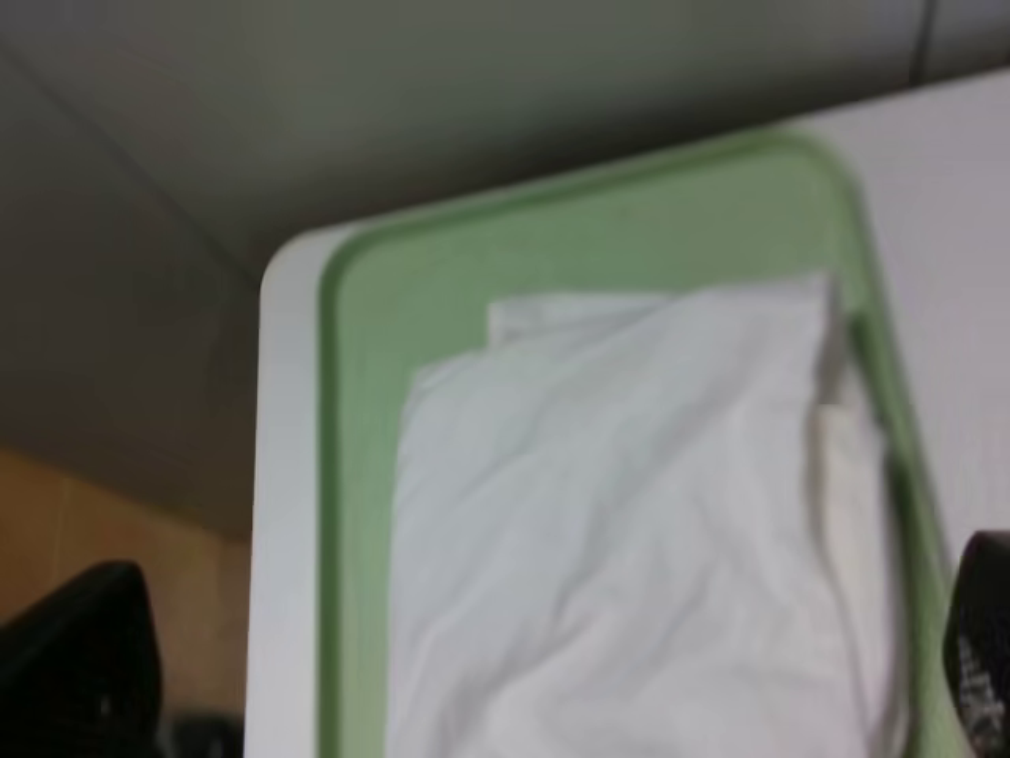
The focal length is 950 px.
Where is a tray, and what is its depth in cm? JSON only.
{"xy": [360, 476], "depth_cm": 44.2}
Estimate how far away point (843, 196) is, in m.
0.422
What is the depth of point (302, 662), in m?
0.418
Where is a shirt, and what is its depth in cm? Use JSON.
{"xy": [632, 539], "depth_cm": 39.3}
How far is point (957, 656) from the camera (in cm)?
10.8
